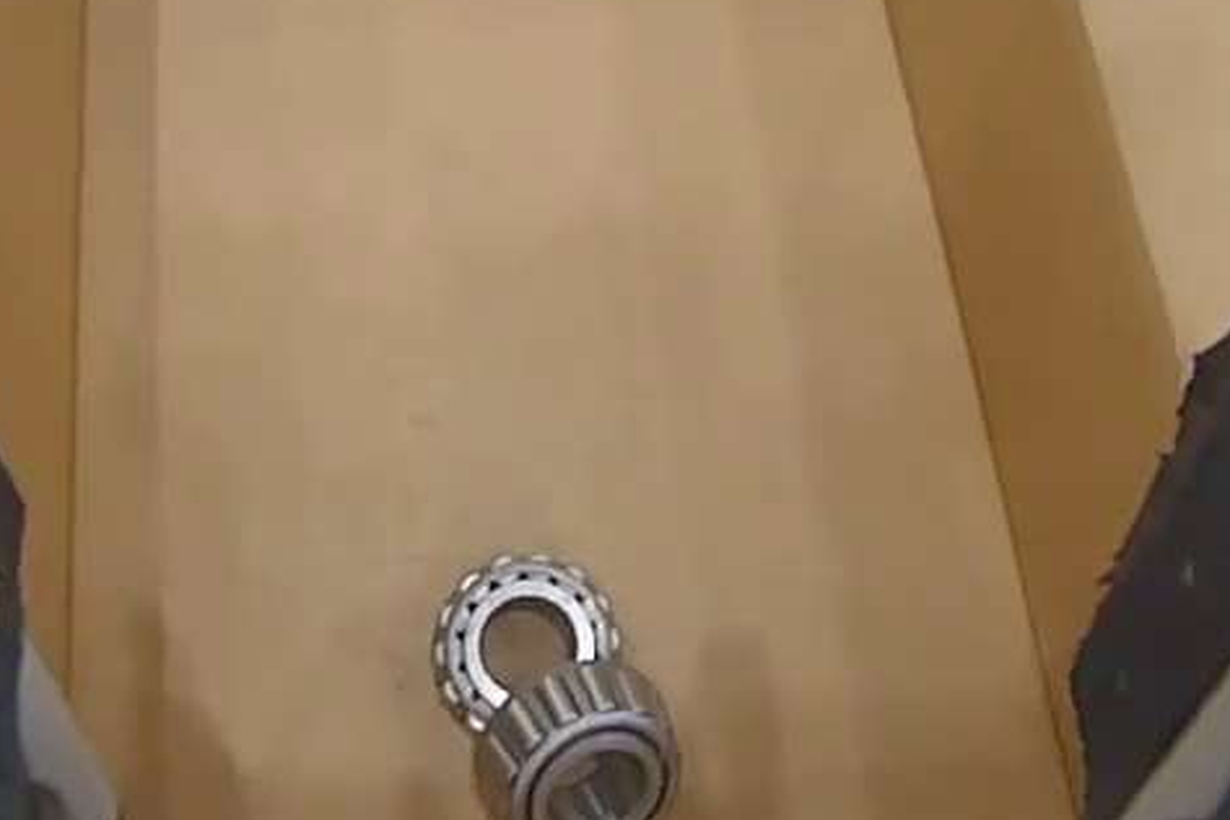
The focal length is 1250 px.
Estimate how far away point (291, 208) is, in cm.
28.4
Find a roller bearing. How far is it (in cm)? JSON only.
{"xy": [582, 764], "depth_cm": 22.2}
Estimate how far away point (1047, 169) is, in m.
0.251
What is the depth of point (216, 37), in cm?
29.9
